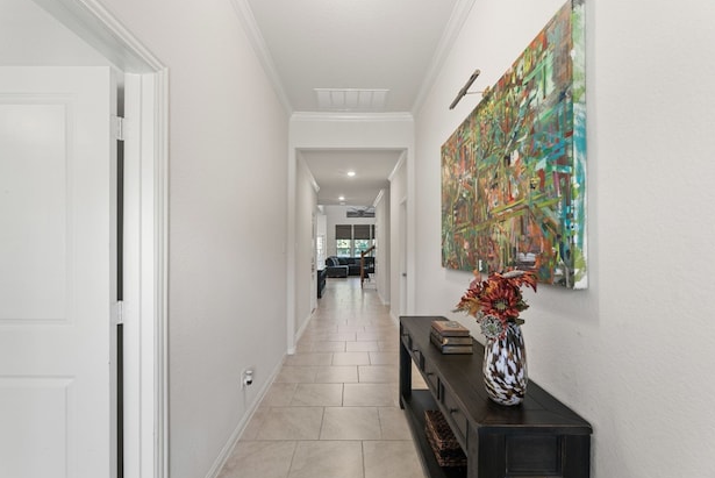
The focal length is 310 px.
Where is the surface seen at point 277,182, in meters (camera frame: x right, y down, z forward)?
(-0.85, -0.60, 3.31)

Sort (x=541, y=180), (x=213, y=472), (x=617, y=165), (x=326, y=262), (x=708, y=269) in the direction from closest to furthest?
(x=708, y=269)
(x=617, y=165)
(x=541, y=180)
(x=213, y=472)
(x=326, y=262)

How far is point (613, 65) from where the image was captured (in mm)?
916

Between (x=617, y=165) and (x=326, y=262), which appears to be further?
(x=326, y=262)

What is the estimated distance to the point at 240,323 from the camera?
7.25 ft

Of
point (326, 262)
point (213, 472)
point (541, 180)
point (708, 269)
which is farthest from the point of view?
point (326, 262)

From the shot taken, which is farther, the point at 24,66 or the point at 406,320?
the point at 406,320

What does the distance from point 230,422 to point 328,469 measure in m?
0.69

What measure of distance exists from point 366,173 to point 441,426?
4.85 metres

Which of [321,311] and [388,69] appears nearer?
[388,69]

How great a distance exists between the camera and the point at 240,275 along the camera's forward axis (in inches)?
87.2

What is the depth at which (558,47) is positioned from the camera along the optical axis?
1.08 metres

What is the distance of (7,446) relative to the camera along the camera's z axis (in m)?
1.19

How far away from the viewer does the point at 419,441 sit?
6.40 ft

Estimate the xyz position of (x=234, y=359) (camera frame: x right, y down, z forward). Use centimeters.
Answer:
(-83, 81, 210)

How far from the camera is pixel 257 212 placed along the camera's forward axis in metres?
2.62

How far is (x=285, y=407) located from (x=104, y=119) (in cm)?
232

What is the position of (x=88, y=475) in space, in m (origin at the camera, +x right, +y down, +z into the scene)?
(-1.03, 0.90, 1.20)

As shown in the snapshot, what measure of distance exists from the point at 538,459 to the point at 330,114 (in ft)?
12.3

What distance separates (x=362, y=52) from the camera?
8.86 feet

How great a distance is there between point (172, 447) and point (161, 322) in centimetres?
58

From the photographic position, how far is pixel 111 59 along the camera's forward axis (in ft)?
3.88

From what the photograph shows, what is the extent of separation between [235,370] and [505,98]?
7.39 feet
